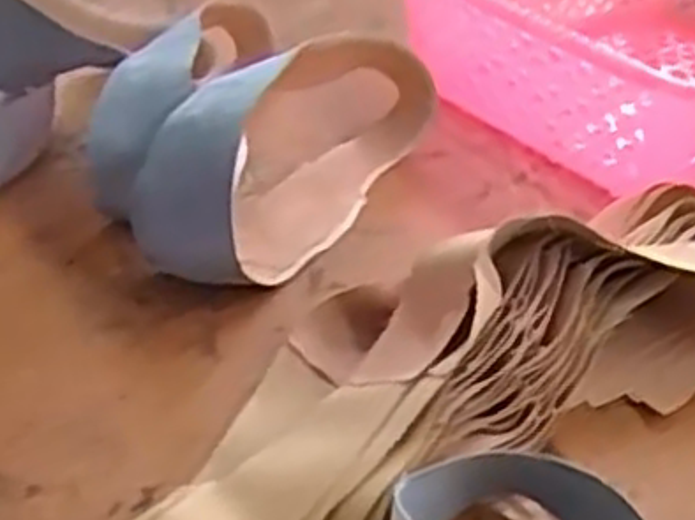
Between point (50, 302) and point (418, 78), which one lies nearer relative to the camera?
point (50, 302)

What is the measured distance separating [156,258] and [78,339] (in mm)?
65

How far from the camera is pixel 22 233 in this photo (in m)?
0.726

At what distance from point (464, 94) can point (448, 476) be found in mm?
453

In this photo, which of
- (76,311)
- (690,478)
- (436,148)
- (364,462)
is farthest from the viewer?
(436,148)

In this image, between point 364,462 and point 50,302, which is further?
point 50,302

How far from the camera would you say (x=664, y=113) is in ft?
2.360

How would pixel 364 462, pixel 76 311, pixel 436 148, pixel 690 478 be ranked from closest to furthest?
pixel 364 462
pixel 690 478
pixel 76 311
pixel 436 148

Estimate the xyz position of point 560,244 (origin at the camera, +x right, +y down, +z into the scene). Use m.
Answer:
(0.116, -0.009, 0.612)

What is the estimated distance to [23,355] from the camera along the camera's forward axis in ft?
2.021

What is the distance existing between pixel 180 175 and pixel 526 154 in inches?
11.65

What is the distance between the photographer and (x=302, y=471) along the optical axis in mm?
522

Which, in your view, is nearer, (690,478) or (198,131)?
(690,478)

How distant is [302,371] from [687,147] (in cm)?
31.1

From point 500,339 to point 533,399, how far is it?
0.123 ft

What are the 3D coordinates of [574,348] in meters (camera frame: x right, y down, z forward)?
(0.120, 0.047, 0.590)

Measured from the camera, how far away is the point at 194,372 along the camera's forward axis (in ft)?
2.044

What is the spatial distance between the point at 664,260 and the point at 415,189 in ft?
0.718

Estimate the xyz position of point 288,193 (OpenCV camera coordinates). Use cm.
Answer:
(-4.0, -4.6, 78.0)

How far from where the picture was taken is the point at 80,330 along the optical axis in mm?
643

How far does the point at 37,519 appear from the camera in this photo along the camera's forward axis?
1.743 feet

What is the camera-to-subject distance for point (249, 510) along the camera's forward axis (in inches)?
19.92

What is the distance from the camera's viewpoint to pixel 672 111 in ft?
2.345
